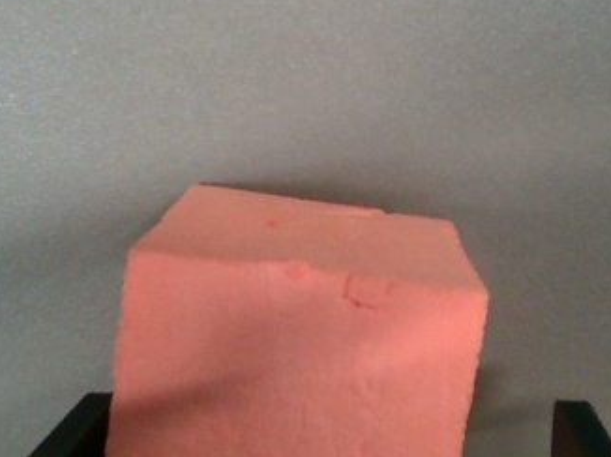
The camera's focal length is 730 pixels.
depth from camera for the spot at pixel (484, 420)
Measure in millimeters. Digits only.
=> 183
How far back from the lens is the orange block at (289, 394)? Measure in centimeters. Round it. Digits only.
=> 12
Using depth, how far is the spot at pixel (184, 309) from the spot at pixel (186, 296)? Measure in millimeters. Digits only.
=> 2
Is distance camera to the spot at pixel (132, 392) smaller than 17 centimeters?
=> yes
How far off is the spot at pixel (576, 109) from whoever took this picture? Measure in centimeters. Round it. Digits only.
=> 16
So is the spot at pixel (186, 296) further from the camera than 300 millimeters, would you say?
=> no
